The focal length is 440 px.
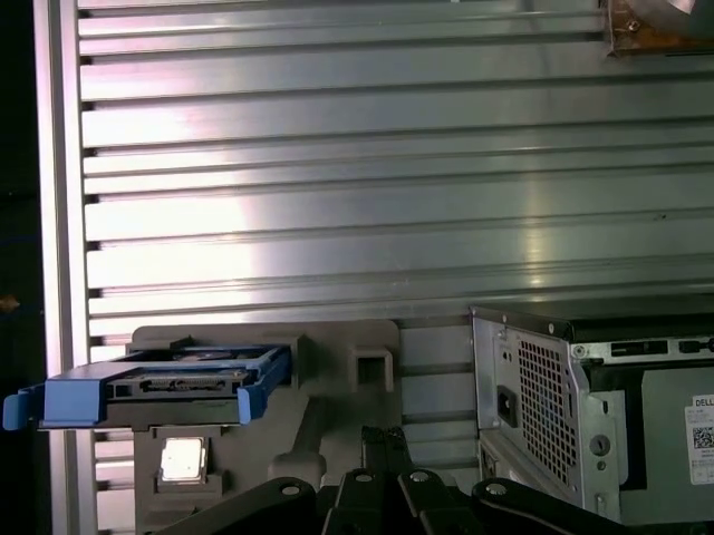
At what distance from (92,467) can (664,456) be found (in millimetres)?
405

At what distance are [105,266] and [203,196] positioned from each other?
0.332 feet

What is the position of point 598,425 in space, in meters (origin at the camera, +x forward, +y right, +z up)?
(0.196, 0.108, -0.069)

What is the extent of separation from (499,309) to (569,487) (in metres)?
0.118

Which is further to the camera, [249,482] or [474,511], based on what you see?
[249,482]

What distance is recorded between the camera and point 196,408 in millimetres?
210

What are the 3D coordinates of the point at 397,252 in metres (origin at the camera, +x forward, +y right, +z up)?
(0.371, 0.034, 0.017)

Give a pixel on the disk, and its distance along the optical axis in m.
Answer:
[167,390], 0.211 m

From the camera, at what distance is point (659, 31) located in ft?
1.211

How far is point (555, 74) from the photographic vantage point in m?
0.376

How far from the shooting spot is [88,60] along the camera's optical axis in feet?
1.223

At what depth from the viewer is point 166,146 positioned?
0.371 metres

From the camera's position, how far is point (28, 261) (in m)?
1.193

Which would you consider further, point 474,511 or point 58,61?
point 58,61

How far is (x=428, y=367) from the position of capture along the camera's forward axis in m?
0.368

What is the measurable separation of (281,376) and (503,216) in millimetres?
224

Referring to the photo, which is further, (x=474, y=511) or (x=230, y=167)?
(x=230, y=167)

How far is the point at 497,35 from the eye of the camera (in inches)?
14.80
